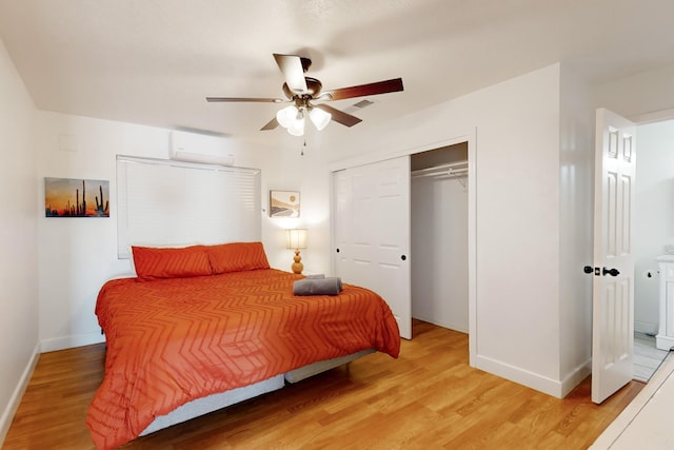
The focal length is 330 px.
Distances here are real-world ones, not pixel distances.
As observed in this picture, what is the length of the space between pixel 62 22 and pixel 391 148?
107 inches

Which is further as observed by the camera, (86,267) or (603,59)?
(86,267)

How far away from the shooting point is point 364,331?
2.47 metres

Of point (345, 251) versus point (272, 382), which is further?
point (345, 251)

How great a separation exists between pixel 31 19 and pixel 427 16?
7.08 feet

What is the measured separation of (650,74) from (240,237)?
427 centimetres

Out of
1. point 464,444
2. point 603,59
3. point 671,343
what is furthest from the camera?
point 671,343

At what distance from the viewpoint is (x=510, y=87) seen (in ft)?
8.45

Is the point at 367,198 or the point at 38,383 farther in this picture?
the point at 367,198

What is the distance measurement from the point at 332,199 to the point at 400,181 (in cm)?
118

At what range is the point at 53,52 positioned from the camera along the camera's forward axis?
2.12 meters

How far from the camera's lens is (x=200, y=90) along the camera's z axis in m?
2.73

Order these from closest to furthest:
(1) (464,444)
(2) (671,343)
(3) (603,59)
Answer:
(1) (464,444) → (3) (603,59) → (2) (671,343)

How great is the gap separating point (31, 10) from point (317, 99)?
1584mm

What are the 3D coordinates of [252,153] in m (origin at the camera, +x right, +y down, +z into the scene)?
(-1.14, -0.97, 4.45)

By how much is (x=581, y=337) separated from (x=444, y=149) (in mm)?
2336

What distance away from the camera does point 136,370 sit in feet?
5.25

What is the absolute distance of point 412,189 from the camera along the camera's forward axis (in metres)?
4.30

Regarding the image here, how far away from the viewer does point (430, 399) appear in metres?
2.28

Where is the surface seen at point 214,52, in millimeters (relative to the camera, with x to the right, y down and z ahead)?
(-799, -1125, 2148)

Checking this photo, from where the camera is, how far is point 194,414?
1830 millimetres

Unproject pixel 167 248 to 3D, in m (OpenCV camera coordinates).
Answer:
(-1.82, 0.25, 3.55)

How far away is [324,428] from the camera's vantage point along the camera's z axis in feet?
6.49
